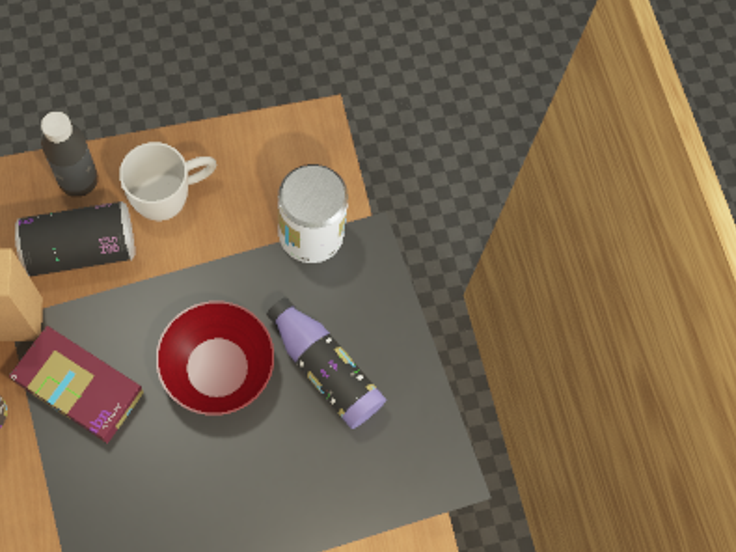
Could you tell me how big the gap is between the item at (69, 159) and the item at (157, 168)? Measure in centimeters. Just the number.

3.8

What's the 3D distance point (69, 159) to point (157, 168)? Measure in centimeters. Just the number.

12.1

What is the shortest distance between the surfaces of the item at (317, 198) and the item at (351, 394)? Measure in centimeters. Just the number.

5.3

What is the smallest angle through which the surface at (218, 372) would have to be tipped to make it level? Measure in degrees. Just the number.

0

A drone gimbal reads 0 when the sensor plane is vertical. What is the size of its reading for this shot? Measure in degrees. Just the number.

69

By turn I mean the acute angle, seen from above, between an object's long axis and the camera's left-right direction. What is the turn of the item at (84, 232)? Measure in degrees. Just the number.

12

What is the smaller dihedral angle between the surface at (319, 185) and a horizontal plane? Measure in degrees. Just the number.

0

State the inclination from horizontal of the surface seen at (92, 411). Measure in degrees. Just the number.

0

